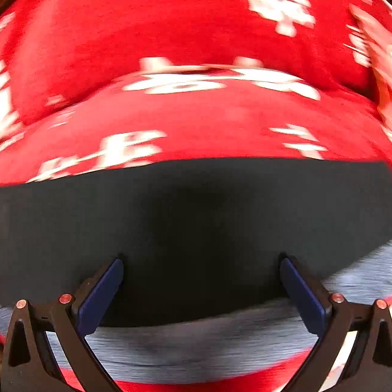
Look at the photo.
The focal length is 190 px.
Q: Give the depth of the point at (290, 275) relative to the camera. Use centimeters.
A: Roughly 9.6 centimeters from the viewpoint.
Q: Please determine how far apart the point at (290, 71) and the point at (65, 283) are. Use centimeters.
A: 49.6 centimeters or so.
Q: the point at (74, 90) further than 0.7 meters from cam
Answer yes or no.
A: no
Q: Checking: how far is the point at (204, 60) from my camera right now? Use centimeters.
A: Somewhere near 29.6 centimeters.
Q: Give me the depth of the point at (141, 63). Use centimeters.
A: 28.3 centimeters.
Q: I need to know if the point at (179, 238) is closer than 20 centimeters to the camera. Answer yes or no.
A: yes
